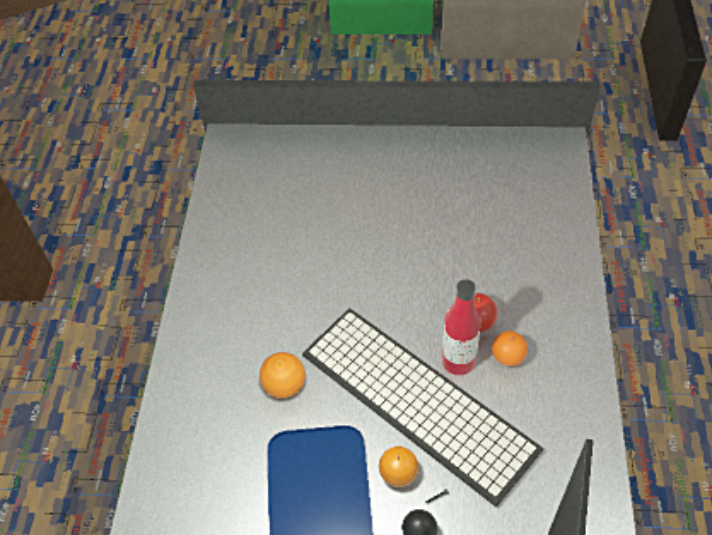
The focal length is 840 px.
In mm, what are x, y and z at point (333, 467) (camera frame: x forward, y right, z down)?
(1411, -37, 336)

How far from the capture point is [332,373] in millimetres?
1506

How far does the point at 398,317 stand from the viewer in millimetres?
1587

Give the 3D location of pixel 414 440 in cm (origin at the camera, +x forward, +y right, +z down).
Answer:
(142.4, 9.8, 29.2)

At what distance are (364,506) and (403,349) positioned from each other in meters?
0.297

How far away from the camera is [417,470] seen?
4.485ft

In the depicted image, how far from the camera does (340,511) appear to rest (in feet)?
4.480

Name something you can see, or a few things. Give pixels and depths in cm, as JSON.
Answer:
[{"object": "ball", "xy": [419, 527], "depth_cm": 129.2}, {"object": "bottle", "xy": [461, 330], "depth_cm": 139.3}, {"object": "keyboard", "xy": [424, 405], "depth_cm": 146.0}, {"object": "tray", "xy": [320, 503], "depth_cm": 137.5}]

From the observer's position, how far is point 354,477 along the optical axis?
139.9 centimetres

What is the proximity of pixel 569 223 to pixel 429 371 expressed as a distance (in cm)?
45.2

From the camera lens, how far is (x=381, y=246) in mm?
1688

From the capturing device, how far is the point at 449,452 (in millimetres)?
1404

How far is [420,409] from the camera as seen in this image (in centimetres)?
145.6
